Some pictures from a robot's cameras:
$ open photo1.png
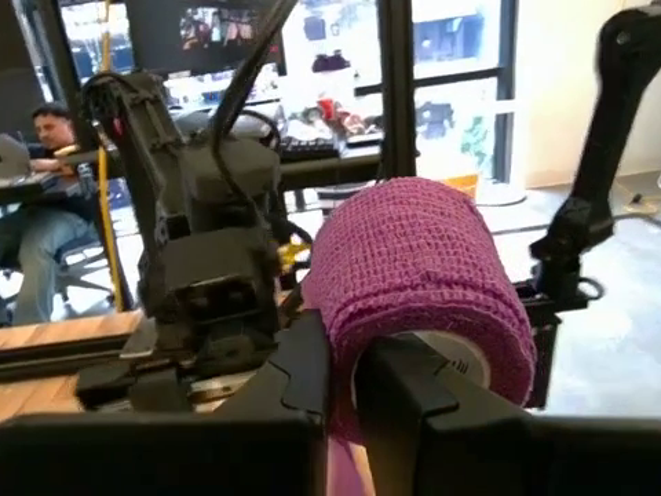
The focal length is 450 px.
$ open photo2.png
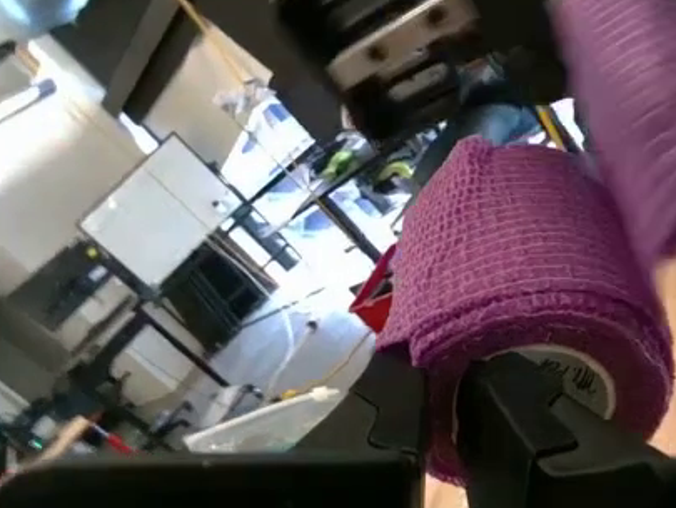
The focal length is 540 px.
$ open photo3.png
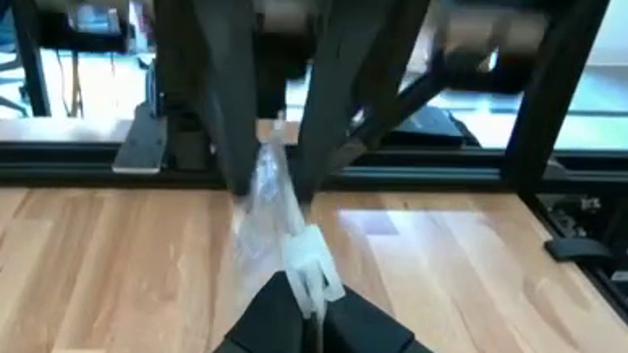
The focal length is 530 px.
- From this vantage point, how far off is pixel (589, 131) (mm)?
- About 2451 millimeters.
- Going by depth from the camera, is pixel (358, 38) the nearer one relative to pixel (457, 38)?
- Yes.
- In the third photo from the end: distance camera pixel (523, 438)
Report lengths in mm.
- 37 millimeters.
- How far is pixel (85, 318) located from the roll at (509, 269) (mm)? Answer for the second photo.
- About 3420 millimeters, straight-line.
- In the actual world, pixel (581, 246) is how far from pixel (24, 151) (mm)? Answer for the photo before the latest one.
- It's about 4339 millimeters.
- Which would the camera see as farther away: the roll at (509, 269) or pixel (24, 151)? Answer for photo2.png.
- Pixel (24, 151) is the more distant one.
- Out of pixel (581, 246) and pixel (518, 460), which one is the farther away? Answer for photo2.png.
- Pixel (581, 246), it's more distant.
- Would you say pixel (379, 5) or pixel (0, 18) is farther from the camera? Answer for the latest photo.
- Pixel (0, 18) sits farther back.
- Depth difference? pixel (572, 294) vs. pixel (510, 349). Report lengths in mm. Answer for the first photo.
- Around 596 millimeters, I think.
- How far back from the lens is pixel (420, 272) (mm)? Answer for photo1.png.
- Roughly 92 millimeters from the viewpoint.
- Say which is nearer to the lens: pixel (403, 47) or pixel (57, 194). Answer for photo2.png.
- Pixel (403, 47) is the nearer one.
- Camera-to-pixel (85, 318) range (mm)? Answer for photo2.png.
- Close to 3166 millimeters.
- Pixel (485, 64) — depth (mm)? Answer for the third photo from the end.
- Its depth is about 3031 millimeters.
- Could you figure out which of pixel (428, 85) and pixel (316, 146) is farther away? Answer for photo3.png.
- Farther: pixel (428, 85)
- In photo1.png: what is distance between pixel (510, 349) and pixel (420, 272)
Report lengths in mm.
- 25 millimeters or so.
